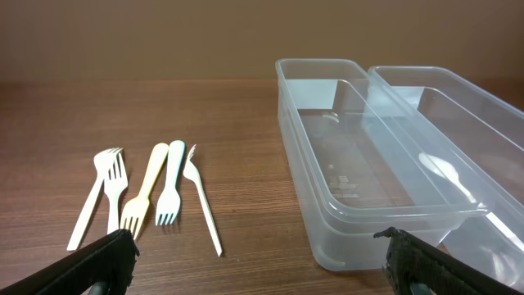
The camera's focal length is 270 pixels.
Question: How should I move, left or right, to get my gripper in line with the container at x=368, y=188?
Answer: Right.

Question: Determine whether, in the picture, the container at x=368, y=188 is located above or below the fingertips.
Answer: Above.

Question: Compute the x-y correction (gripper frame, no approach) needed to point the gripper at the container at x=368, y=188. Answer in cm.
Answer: Right by 13.6cm / down by 12.3cm.

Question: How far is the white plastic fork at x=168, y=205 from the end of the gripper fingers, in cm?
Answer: 23.2cm.

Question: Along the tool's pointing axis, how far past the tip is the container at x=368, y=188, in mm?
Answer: 212mm.

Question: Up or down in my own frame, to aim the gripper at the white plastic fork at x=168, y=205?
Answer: Down.

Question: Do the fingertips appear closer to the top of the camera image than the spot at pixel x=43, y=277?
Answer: Yes.

